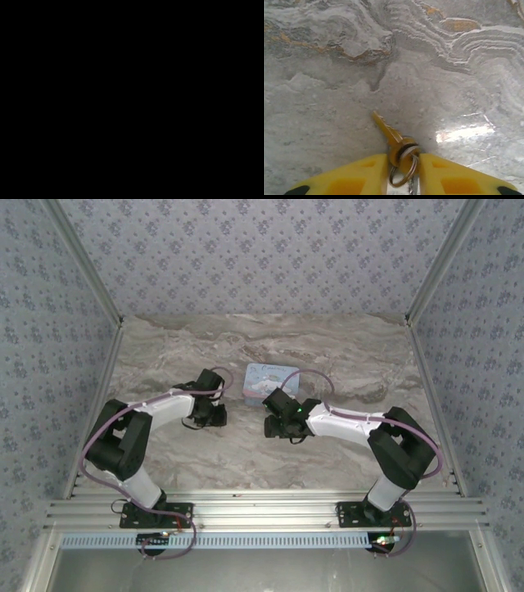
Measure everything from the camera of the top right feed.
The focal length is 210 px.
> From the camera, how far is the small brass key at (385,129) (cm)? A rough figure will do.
roughly 9 centimetres
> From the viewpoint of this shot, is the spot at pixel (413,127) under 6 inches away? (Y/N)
Y
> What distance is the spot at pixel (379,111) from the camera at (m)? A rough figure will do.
roughly 0.09 metres
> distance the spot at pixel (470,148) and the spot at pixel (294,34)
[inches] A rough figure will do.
roughly 4 inches
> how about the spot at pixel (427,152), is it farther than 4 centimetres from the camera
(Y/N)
Y
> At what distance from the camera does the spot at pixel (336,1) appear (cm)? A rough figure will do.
roughly 7 centimetres
